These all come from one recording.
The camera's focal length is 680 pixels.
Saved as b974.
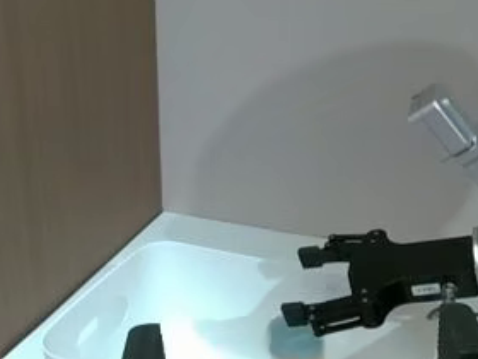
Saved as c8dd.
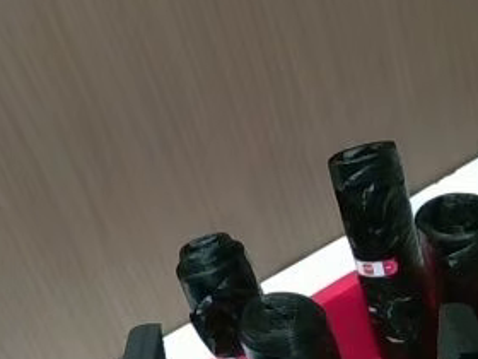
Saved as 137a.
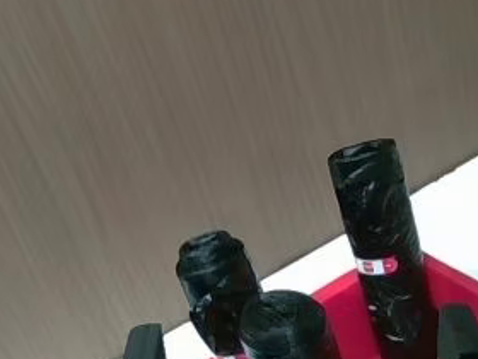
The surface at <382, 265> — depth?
17.2 in
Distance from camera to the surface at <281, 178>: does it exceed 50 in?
no
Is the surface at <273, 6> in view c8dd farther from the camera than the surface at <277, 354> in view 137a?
yes
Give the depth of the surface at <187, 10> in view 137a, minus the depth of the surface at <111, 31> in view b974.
-10.1 in
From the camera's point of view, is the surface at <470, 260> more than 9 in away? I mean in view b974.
yes
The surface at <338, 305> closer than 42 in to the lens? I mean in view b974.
yes
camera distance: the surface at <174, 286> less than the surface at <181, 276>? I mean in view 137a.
no
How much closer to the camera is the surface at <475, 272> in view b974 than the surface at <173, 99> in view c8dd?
3.2 in
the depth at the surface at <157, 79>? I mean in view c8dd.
21.9 in
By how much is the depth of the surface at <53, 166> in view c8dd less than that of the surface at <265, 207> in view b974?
15.8 in
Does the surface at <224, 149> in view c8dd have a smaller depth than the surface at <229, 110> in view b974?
yes
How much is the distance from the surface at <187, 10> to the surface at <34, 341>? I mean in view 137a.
11.7 in
